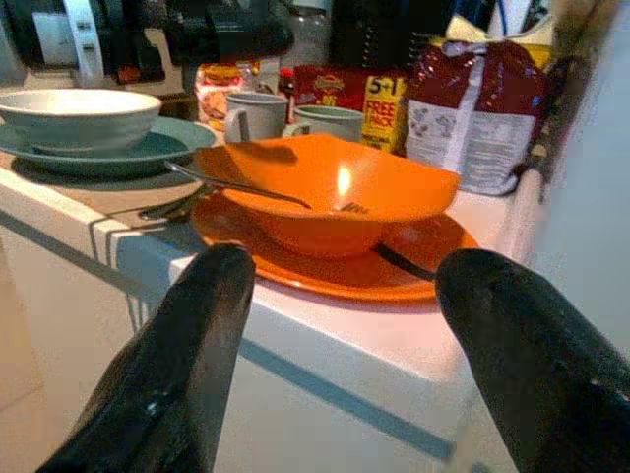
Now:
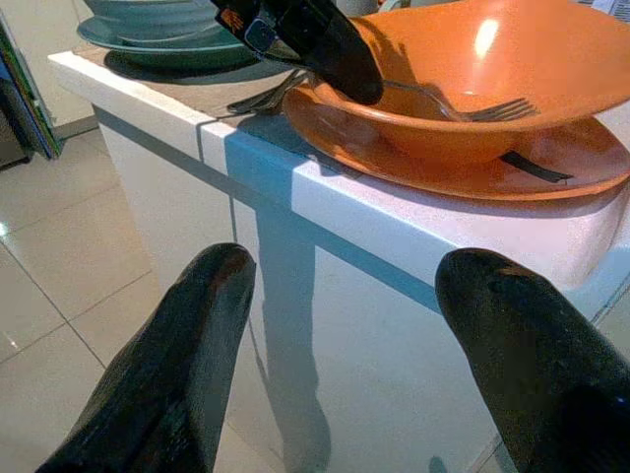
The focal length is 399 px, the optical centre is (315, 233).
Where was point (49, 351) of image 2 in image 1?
out of view
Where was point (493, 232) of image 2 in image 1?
[371, 326]
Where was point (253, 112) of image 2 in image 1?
[163, 219]
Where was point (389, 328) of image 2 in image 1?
[291, 428]
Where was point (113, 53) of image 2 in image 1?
[20, 159]
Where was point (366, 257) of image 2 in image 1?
[265, 356]
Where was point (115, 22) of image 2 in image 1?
[26, 132]
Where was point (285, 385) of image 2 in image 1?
out of view
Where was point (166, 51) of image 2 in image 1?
[78, 160]
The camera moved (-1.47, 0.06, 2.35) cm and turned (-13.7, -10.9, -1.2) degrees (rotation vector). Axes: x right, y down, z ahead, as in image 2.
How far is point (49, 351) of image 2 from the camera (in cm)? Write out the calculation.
Match in image 1: out of view, so can't triangulate
Estimated depth ≈ 95.8 cm
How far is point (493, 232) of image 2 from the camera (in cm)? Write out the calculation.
Match in image 1: (371, 326)
Lens distortion: small
With the camera's turn undone = (371, 326) rotated by (13.7, 10.9, 1.2) degrees = (448, 233)
Parallax in x = 448 − 493 = -45 px
Pixels from centre = 448 − 315 = 133 px
Depth = (focal length × move right − pixels from centre × move ahead) / parallax = (399 × (-1.47) − 133 × 2.35) / (-45) = (-586.53 − 312.55) / (-45) = -899.08 / (-45) = 20.0 cm
